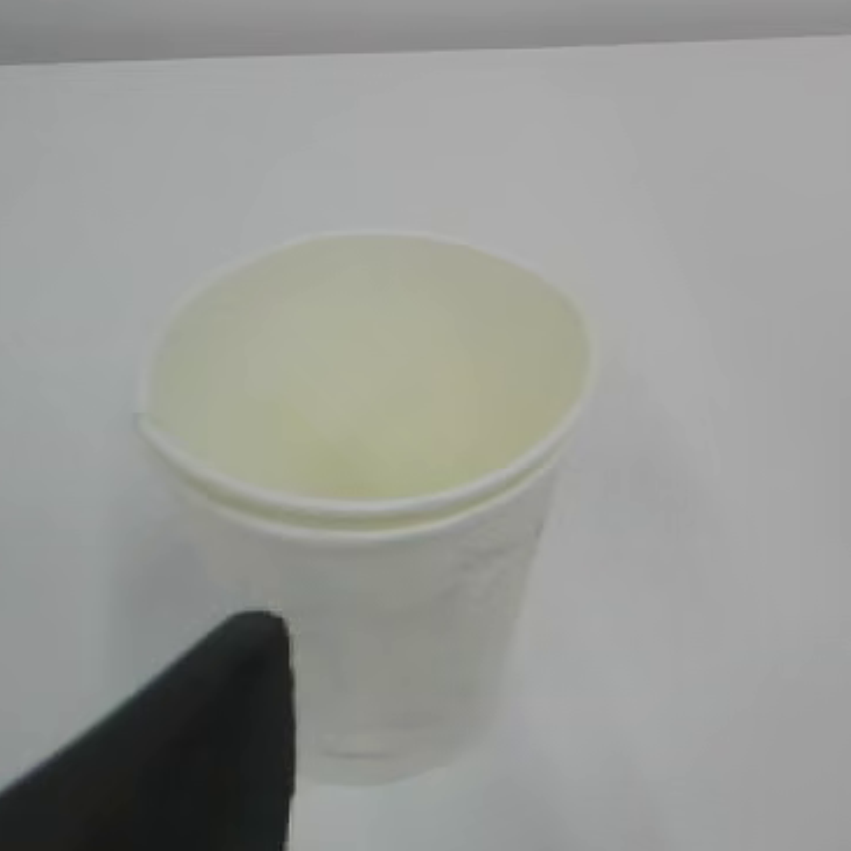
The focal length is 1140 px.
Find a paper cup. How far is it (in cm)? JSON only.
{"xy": [364, 397], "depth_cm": 22.7}
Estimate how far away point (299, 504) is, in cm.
16.0
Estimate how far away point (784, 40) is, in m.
0.52
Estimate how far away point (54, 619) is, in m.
0.24
